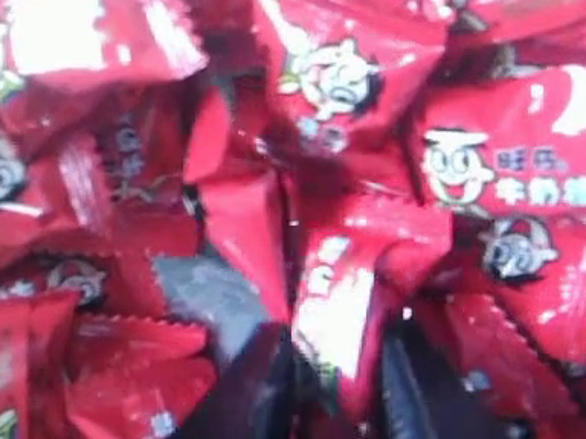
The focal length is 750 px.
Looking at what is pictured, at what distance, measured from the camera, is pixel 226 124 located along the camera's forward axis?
0.12 meters

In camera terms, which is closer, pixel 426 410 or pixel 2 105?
pixel 426 410

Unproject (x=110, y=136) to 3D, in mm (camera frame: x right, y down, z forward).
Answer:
(-31, -14, 131)

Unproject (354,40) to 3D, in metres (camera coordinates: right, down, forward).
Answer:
(0.009, -0.025, 0.105)

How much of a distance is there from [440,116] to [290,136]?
0.076ft

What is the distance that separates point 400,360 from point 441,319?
2.3 cm

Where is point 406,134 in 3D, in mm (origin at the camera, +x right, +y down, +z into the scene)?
(17, -13, 114)

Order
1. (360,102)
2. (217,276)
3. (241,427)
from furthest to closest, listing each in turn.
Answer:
(217,276) > (360,102) > (241,427)

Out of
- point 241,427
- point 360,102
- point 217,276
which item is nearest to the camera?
point 241,427

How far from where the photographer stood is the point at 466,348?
0.12 m

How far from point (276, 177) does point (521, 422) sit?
5.6 cm

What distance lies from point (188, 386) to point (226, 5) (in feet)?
0.24

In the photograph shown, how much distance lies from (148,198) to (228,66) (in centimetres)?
3.1

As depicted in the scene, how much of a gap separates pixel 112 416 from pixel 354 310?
0.197 ft

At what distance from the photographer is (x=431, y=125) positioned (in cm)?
11.4

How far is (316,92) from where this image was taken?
0.11 meters

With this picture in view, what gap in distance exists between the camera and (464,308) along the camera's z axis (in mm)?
123

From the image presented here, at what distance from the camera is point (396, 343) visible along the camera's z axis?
4.19 inches

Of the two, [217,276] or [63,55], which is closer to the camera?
[63,55]

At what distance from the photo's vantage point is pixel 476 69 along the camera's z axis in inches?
4.60

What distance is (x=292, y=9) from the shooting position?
4.18 inches

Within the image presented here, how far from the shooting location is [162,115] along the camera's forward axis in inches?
5.34

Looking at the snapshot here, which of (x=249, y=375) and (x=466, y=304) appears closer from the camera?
(x=249, y=375)
